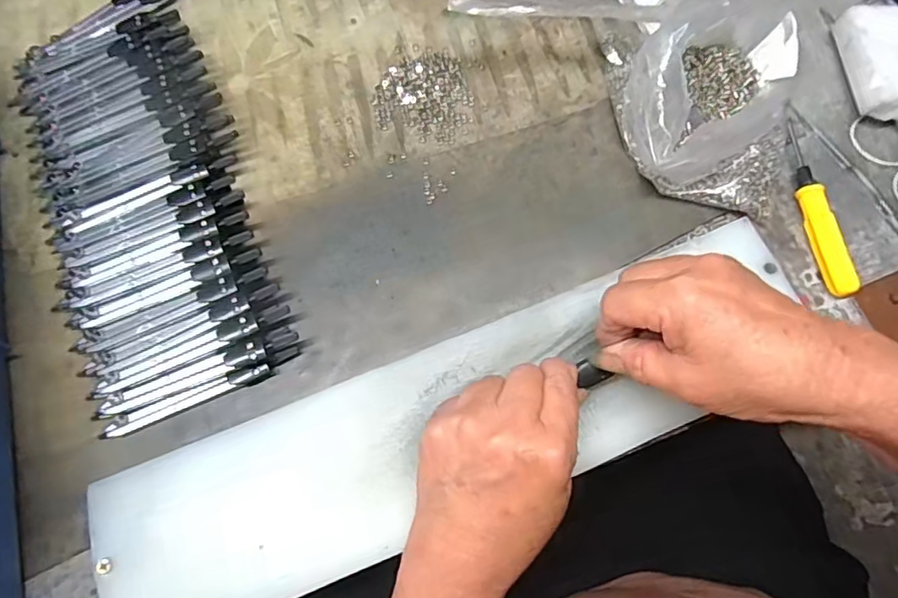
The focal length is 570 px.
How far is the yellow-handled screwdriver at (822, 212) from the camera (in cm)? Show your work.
Opposite edges: (788, 122), (855, 294)
Real span parallel to the image plane ≈ 11.3 cm
Apparent span = √((855 − 788)² + (294 − 122)²) = 185 px
Depth = focal length × real span / apparent span = 570 × 11.3 / 185 = 34.8 cm
